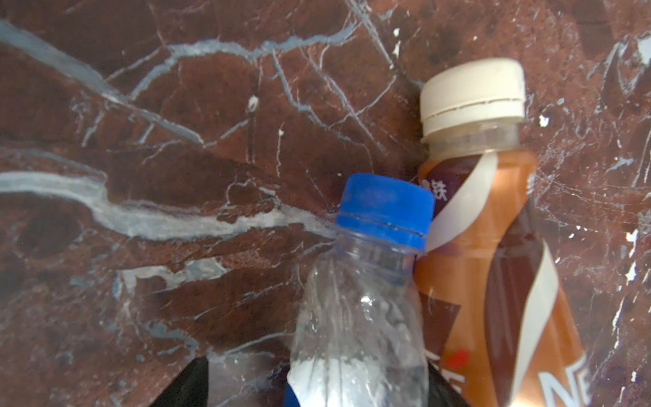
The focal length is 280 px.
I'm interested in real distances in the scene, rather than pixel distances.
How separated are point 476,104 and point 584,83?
103 millimetres

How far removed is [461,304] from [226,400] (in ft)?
0.31

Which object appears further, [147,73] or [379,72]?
[379,72]

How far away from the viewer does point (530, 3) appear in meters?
0.13

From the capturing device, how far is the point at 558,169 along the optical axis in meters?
0.15

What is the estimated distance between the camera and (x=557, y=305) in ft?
0.29

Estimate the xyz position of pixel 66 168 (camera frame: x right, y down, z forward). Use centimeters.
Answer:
(-7.9, -1.0, 8.2)

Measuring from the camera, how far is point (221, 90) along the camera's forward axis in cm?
9.3

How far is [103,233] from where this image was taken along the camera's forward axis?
0.09m

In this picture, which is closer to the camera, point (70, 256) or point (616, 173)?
point (70, 256)

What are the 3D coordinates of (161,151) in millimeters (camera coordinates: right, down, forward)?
(-54, -16, 90)

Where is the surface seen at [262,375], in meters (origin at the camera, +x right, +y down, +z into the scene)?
(-0.027, 0.067, 0.113)

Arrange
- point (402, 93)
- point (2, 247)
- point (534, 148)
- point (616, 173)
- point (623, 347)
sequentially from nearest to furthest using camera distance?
point (2, 247) → point (402, 93) → point (534, 148) → point (616, 173) → point (623, 347)

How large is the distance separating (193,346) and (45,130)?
0.08 metres

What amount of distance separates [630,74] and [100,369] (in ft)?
0.89

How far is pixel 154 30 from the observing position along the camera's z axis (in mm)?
85

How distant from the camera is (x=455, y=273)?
0.09 meters

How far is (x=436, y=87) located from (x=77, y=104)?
110 mm

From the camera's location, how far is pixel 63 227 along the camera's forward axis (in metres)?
0.08

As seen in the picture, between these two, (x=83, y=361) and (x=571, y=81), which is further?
(x=571, y=81)

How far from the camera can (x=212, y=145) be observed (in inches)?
3.73

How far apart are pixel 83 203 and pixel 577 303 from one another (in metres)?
0.25

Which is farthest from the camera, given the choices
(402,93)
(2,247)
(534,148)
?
(534,148)
